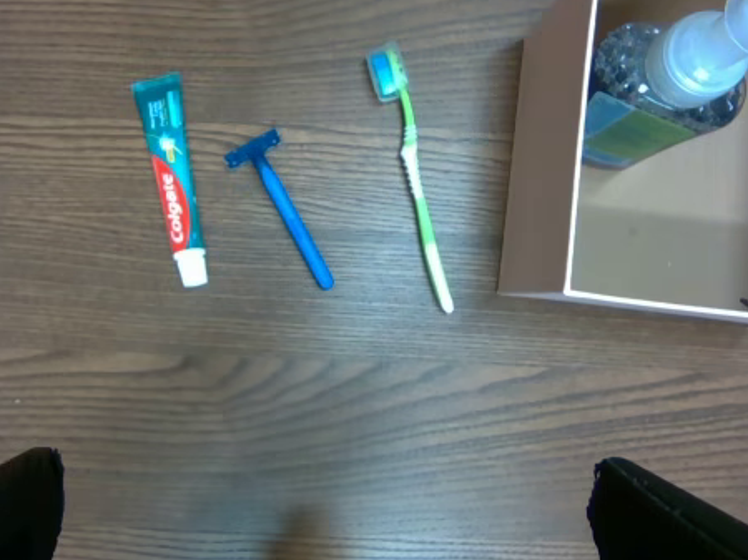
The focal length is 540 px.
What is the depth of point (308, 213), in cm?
37.5
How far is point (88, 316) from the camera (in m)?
0.369
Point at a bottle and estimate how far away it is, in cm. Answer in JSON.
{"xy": [667, 90], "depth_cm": 26.3}
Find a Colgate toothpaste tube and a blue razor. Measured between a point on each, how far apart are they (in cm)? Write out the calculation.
Colgate toothpaste tube: pixel (157, 93), depth ≈ 36.7 cm
Blue razor: pixel (253, 150), depth ≈ 36.4 cm
Difference across the image ≈ 7.7 cm
Depth difference = 36.7 − 36.4 = 0.3 cm
Distance = √(difference across the image² + depth difference²) = √(7.7² + 0.3²) = 7.7 cm
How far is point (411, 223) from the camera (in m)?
0.376
